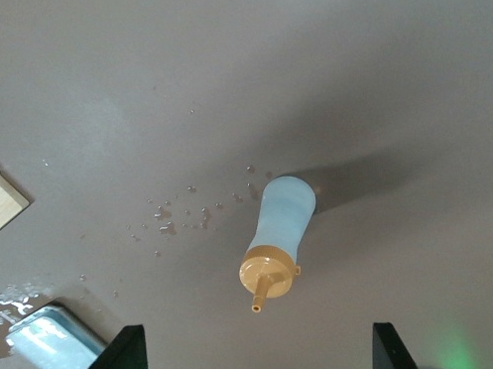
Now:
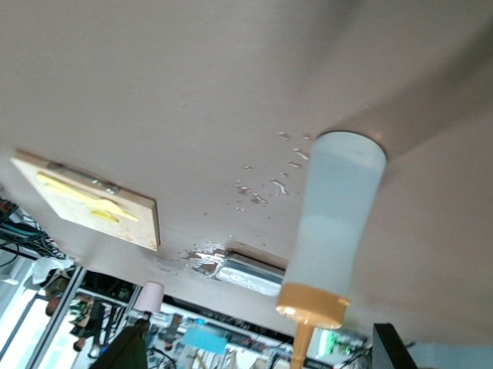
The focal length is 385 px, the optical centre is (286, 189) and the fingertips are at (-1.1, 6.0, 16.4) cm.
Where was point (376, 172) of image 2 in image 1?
[307, 213]
